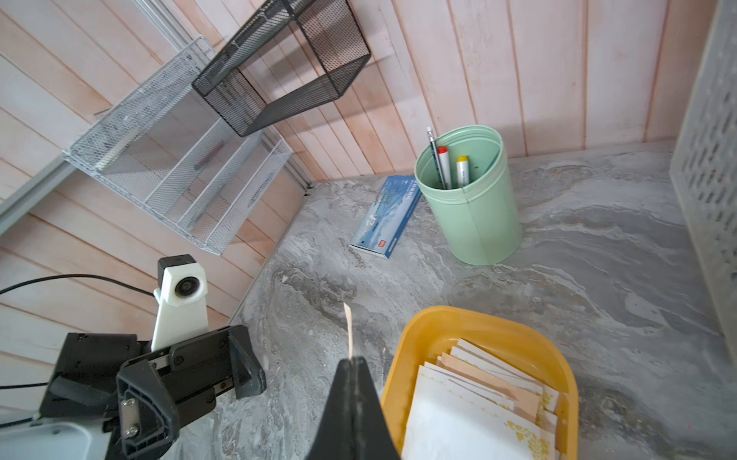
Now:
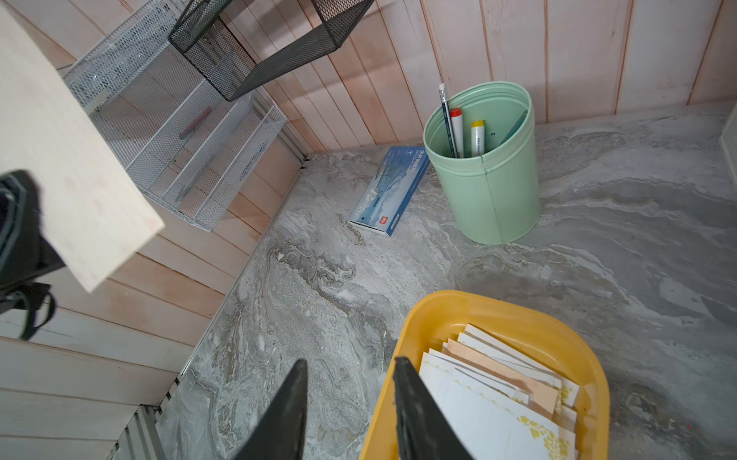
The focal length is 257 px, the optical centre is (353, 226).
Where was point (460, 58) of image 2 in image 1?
[447, 101]
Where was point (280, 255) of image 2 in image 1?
[284, 278]
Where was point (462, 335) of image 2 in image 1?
[454, 348]
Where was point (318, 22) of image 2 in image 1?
[322, 72]
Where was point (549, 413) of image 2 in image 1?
[533, 417]
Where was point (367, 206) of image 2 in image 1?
[367, 230]
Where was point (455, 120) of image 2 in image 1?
[442, 156]
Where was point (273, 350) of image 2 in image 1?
[277, 370]
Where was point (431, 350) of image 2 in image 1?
[426, 363]
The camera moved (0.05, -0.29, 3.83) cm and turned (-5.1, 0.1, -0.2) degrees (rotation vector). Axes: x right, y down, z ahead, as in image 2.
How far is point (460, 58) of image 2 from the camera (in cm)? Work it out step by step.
In image 1: (447, 101)
Lens distortion: small, but non-square pixels can throw off triangulation
Depth by eye ≈ 40.6 cm
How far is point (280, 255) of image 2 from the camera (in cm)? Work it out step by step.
In image 1: (284, 278)
Lens distortion: small
Corrected for the turn = (284, 278) rotated by (5.1, -0.1, 0.2) degrees = (284, 254)
Shift in x = 284 - 280 = 4 px, too small to triangulate
Depth by eye ≈ 62.6 cm
